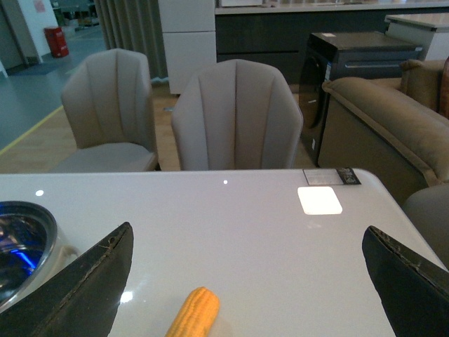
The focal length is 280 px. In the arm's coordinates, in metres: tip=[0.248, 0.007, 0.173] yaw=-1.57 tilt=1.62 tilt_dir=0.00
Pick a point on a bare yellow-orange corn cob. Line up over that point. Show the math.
Bare yellow-orange corn cob: pixel (193, 312)
Going straight down, the gripper lands: below the image
Error right in the image ~ -0.059 m
Error up in the image ~ 0.167 m
Image right, in the arm's axes = (cos(yaw), sin(yaw)) = (cos(-1.57), sin(-1.57)) = (0.001, -1.000)
Image up, in the arm's axes = (-sin(yaw), cos(yaw)) = (1.000, 0.001)
Move = error right * image right + error up * image up = -0.059 * (0.001, -1.000) + 0.167 * (1.000, 0.001) = (0.167, 0.059) m
Target = tip + move = (0.248, 0.007) + (0.167, 0.059) = (0.415, 0.066) m
Distance to move = sqrt(0.167**2 + 0.059**2) = 0.177 m
Lined up to begin with (within 0.02 m)? 0.177 >= 0.02, so no
